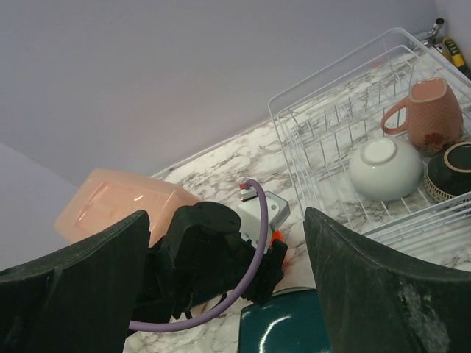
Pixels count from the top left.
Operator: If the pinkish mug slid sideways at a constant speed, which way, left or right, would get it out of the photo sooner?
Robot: right
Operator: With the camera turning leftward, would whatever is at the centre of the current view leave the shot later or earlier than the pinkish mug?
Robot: later
